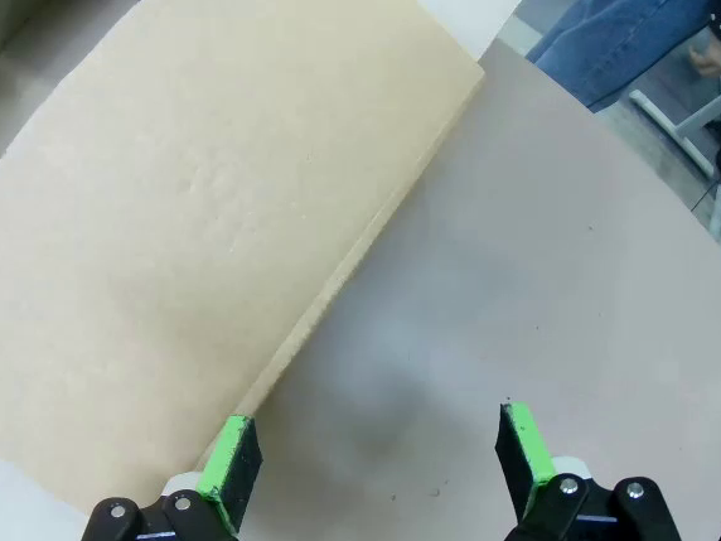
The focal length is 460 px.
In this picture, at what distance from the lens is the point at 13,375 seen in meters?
0.111

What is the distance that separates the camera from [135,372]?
0.421ft

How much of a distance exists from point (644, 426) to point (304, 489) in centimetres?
24.1

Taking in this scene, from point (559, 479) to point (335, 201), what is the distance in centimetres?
11.1

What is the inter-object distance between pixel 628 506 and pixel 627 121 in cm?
173.3

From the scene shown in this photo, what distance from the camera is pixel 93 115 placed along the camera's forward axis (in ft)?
0.402

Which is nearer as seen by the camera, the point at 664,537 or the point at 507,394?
the point at 664,537

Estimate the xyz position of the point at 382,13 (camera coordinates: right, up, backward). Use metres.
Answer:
(0.009, 0.103, -0.163)

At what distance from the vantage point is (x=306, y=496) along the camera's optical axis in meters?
0.235

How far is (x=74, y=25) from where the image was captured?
0.275 metres

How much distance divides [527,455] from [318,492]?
6.63 inches

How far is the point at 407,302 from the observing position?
267 millimetres

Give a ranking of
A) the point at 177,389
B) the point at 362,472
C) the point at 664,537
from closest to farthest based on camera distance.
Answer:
the point at 664,537, the point at 177,389, the point at 362,472

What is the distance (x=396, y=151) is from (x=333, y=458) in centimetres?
17.1

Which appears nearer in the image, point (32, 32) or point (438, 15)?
point (438, 15)

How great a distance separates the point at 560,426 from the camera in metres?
0.264

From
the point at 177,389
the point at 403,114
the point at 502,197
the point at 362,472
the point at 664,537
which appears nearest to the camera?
the point at 664,537

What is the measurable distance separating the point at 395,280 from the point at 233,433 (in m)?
0.162

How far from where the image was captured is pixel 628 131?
1408 mm

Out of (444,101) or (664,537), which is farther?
(444,101)

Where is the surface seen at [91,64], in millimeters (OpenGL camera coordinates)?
(-88, 69, -121)

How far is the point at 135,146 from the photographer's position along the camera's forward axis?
12.8cm

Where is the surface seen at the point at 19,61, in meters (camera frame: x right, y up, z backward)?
(-0.271, 0.171, -0.264)
